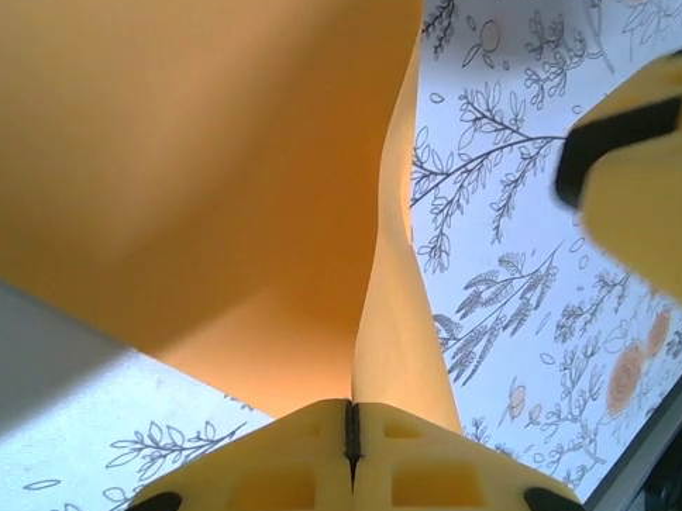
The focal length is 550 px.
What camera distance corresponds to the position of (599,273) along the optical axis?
0.24m

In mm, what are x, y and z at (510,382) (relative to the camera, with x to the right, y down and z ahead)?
(63, 47, 207)

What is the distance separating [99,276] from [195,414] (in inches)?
1.53

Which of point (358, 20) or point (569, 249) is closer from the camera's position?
point (358, 20)

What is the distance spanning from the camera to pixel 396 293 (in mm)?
121

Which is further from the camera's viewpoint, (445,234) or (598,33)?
(598,33)

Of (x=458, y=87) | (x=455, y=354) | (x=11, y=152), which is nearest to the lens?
(x=11, y=152)

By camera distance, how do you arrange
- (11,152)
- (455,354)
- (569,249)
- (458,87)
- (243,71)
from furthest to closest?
(569,249) → (455,354) → (458,87) → (243,71) → (11,152)

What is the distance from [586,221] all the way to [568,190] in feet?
0.04

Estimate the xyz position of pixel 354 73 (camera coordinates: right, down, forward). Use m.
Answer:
(0.003, -0.042, 0.124)

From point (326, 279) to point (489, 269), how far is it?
0.07 meters

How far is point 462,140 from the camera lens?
156mm

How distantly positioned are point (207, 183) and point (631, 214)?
7.6cm

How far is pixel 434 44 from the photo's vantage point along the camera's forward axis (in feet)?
0.46

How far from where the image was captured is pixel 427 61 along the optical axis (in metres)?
0.14

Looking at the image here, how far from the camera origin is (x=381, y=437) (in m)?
0.08

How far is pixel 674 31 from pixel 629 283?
11.5cm

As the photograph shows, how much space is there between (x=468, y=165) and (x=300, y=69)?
0.07 m

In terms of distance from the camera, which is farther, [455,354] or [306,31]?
[455,354]

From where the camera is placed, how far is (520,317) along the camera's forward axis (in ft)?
0.66

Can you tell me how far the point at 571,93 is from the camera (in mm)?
189

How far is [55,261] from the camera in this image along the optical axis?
3.66 inches

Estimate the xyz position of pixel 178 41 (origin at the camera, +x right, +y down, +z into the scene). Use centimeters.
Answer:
(-3.0, -3.9, 9.7)
